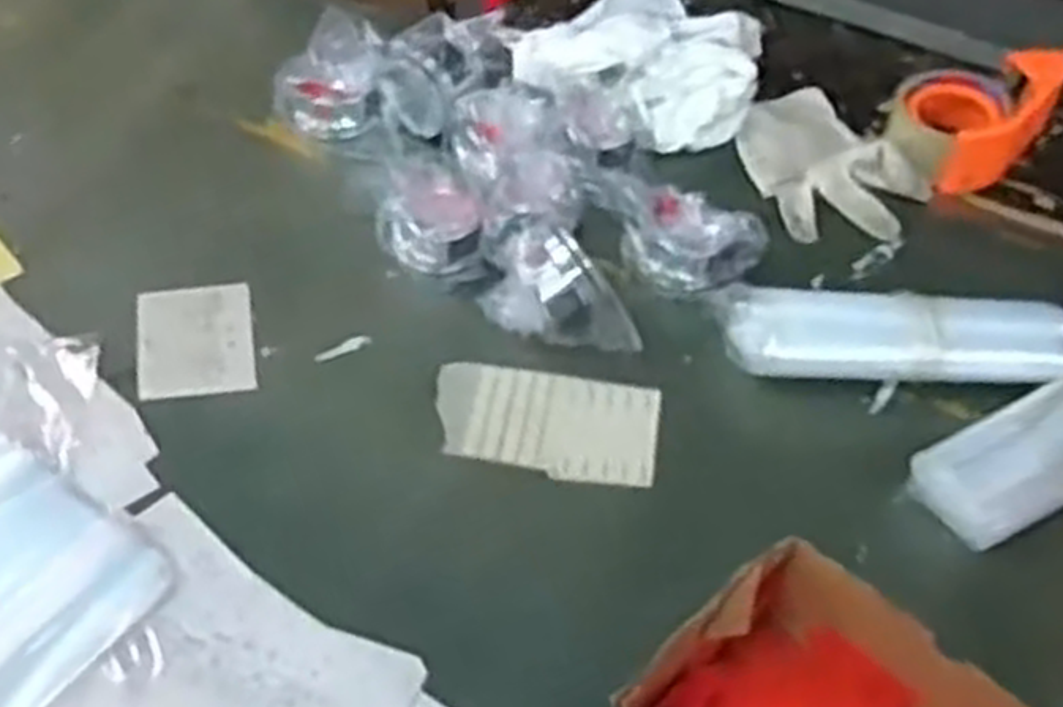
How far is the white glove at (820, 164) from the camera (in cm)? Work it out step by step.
Edge pixels: (743, 120), (901, 233)
True size ≈ 15.5 cm
Apparent size = √((901 − 743)² + (233 − 120)²) = 194 px
Focal length ≈ 1160 px
Distance = focal length × true size ÷ apparent size = 1160 × 15.5 ÷ 194 = 92.7 cm
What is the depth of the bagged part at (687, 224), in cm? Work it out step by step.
Edge pixels: (586, 186), (768, 249)
True size ≈ 14.5 cm
Apparent size = √((768 − 586)² + (249 − 186)²) = 193 px
Distance = focal length × true size ÷ apparent size = 1160 × 14.5 ÷ 193 = 87.2 cm
